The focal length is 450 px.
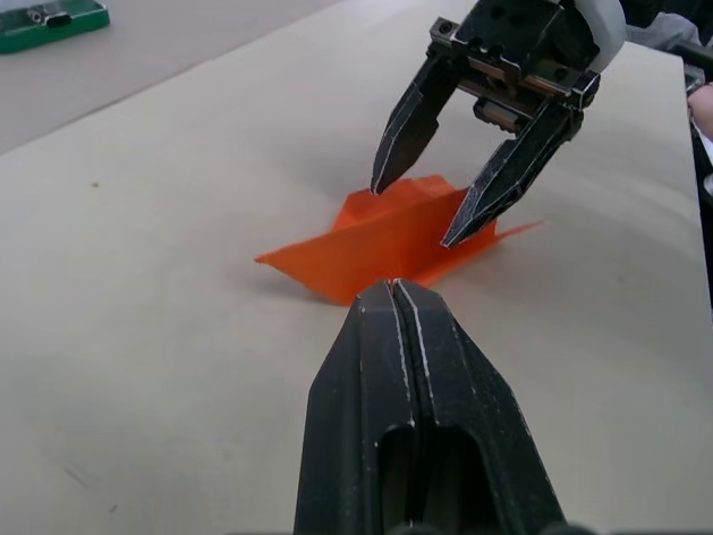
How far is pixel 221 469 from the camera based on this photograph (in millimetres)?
154

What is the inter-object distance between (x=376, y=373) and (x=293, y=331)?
0.13 metres

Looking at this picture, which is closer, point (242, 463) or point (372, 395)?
point (372, 395)

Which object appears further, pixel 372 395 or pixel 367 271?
pixel 367 271

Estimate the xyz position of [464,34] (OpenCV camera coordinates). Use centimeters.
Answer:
(4.9, -10.6, 20.2)

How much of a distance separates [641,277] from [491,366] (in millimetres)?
230

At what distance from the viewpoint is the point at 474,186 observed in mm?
197

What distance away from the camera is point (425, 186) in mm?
264

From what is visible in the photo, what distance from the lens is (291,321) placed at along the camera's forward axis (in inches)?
7.81

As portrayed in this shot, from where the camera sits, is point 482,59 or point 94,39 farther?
point 94,39

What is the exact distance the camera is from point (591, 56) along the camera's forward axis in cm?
20.1

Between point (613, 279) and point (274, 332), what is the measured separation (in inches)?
7.34

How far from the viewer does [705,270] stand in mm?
260

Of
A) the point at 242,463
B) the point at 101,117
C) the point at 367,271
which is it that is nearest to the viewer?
the point at 242,463

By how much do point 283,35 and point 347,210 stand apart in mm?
262

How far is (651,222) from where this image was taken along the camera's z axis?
288 mm

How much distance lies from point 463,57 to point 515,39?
26mm

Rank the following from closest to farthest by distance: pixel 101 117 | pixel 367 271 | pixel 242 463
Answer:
1. pixel 242 463
2. pixel 367 271
3. pixel 101 117

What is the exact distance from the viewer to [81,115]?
11.50 inches

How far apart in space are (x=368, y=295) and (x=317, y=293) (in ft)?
0.42

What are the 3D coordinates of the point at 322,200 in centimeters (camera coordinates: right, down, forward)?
(-1.9, -3.8, 25.4)

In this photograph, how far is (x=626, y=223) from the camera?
284 mm

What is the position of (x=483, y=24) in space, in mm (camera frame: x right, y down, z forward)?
(57, -109, 199)
